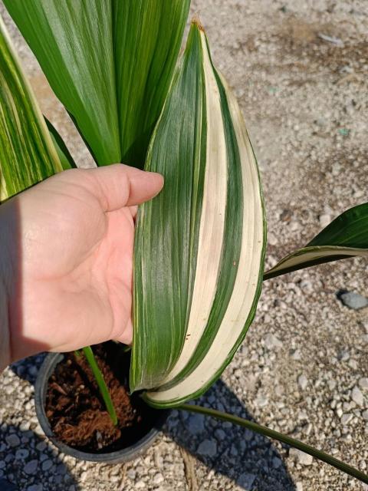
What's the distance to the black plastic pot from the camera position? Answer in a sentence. The camera sees the black plastic pot at a depth of 0.792 m.
